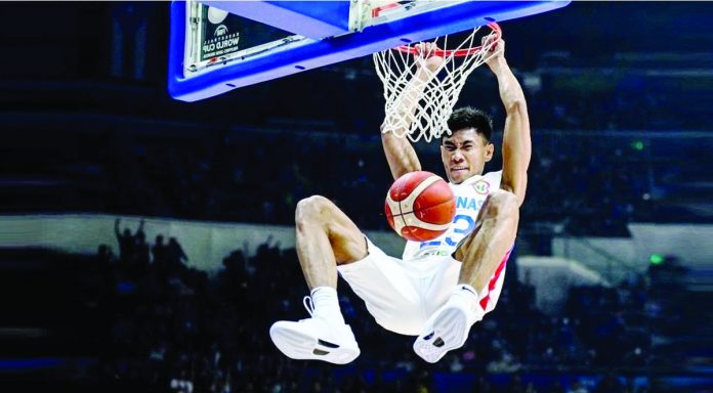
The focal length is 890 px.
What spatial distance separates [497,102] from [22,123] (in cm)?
598

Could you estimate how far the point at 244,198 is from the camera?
11297mm

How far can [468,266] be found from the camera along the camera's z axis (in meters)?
4.21

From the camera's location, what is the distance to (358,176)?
11.4m

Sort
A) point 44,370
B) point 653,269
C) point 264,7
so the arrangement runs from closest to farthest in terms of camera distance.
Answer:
point 264,7 < point 44,370 < point 653,269

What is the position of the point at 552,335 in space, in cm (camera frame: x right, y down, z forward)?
(240, 170, 1086)

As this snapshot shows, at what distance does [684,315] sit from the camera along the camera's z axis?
10.9 m

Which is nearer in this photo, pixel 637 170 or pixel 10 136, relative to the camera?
pixel 10 136

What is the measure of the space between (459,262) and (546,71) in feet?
26.0

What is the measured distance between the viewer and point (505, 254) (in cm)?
433

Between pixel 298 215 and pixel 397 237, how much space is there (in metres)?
7.05

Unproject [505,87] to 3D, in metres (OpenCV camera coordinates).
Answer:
(0.84, -0.61, 5.00)

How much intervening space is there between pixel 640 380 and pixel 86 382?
632 centimetres

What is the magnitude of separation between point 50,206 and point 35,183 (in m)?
0.47

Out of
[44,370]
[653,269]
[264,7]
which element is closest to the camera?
[264,7]

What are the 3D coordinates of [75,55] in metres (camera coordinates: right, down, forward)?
(-3.44, -1.73, 10.86)

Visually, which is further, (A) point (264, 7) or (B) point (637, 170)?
(B) point (637, 170)

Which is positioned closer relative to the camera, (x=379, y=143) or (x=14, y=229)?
(x=14, y=229)

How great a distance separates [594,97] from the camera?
1188cm

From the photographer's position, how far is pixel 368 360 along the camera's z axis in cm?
1056

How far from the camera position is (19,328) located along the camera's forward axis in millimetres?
9398

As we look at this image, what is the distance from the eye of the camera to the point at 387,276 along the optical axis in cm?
468

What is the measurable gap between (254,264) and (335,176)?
152 centimetres
